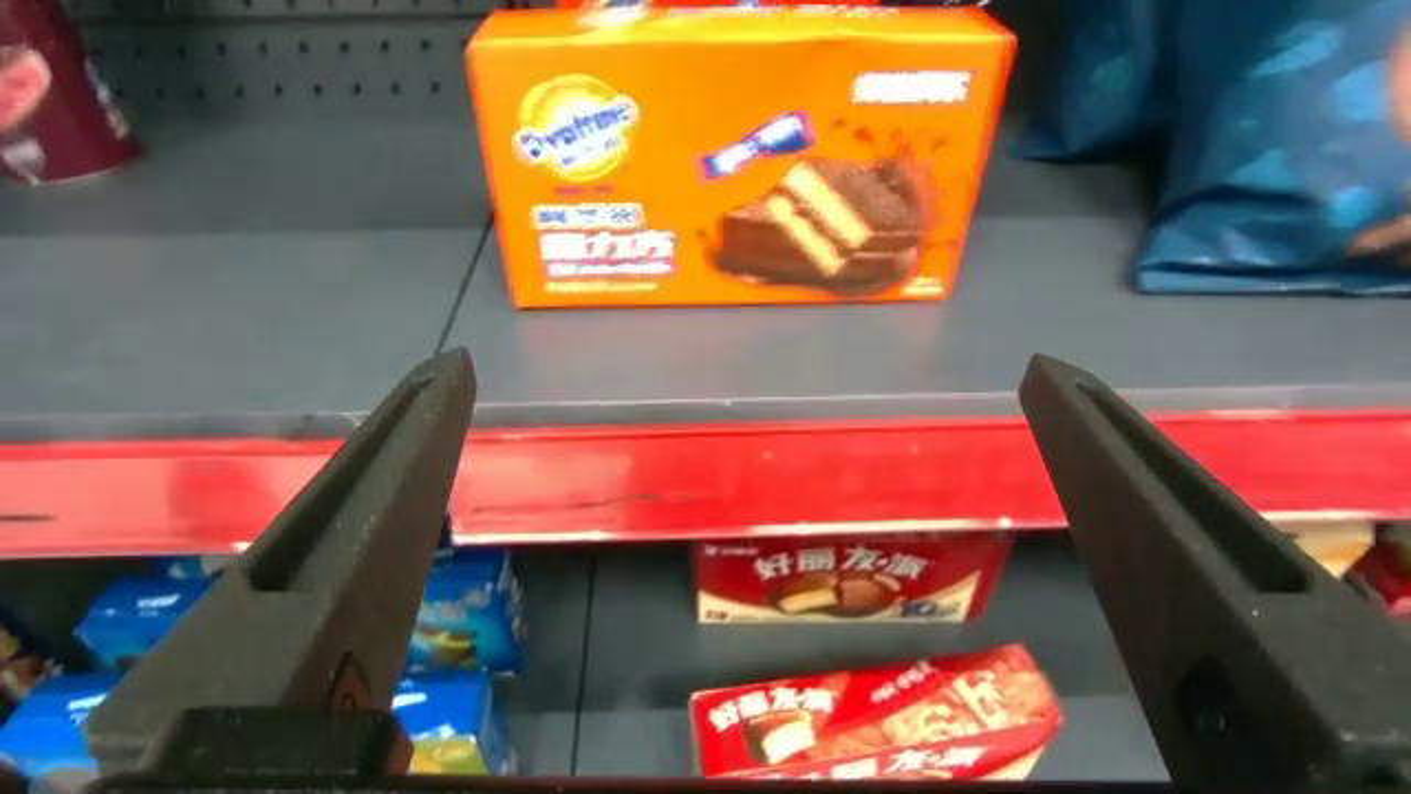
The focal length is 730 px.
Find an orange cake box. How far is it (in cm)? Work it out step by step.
Location: (737, 151)
Edges: (485, 159), (985, 152)
Size in pixels = sqrt((985 - 485)**2 + (159 - 152)**2) = 500 px
Real size ~ 17.8 cm
Distance from the camera = focal length * real size / size in pixels = 730 * 17.8 / 500 = 26.0 cm
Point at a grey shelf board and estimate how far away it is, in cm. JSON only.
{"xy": [664, 658], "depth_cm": 64.7}
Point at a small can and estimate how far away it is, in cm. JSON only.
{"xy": [67, 133], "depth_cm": 37.2}
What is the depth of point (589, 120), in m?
0.242
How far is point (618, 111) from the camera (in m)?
0.241
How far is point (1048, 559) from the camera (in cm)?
73.6
